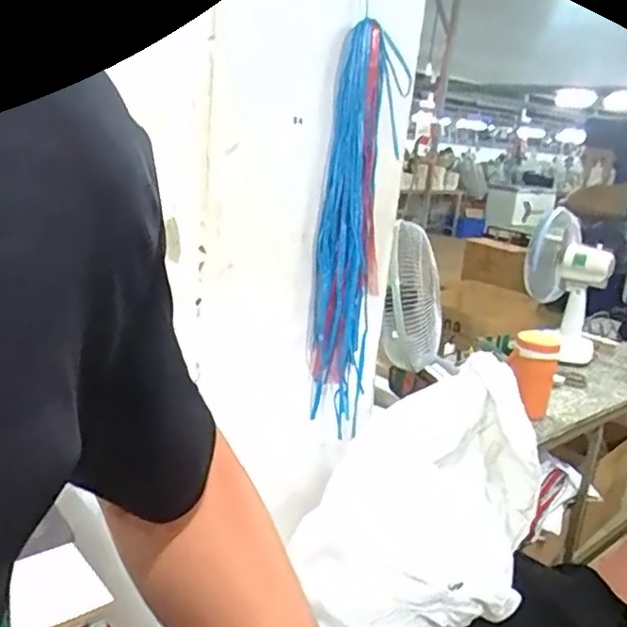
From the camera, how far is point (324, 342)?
1.241 m

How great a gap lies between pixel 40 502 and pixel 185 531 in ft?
0.609

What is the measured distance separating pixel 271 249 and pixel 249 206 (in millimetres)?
85

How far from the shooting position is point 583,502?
2.294 m

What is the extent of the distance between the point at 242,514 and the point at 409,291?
3.804 feet

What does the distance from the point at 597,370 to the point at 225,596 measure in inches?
92.03

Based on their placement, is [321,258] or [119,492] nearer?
[119,492]

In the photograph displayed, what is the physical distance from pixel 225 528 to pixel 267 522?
30 mm

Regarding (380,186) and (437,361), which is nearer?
(380,186)

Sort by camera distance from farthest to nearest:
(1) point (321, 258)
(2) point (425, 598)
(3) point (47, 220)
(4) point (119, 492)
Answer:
(1) point (321, 258) > (2) point (425, 598) > (4) point (119, 492) > (3) point (47, 220)

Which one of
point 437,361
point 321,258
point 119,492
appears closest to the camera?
point 119,492

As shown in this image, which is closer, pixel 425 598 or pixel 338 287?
pixel 425 598

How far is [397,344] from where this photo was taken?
1535 millimetres

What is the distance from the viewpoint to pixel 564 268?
8.064ft

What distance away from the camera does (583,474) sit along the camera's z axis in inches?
92.61

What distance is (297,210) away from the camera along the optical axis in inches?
44.70

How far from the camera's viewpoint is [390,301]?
1.420m

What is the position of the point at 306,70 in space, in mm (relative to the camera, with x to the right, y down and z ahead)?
(-12, -397, 1054)

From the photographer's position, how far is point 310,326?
1223 millimetres

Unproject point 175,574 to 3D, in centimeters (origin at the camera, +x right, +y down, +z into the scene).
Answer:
(-8.3, 15.6, 38.7)

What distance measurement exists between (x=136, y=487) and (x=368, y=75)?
2.999 ft

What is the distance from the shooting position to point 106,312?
0.261 m

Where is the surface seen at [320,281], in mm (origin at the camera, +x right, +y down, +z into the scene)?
(13, -60, 1192)
